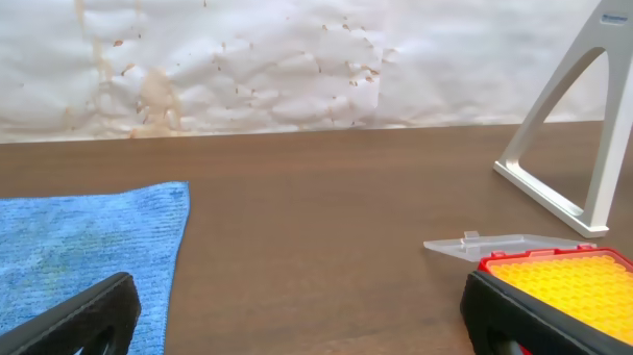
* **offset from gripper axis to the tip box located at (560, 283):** 0.190 m right, 0.112 m down.
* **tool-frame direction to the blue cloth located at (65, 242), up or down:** Down.
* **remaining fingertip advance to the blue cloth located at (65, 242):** 0.194 m.
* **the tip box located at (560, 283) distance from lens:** 0.248 m.
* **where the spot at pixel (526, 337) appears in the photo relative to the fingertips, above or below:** Below.
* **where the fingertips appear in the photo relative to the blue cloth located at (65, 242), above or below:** Below.
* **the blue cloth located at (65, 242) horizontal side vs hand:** Left.
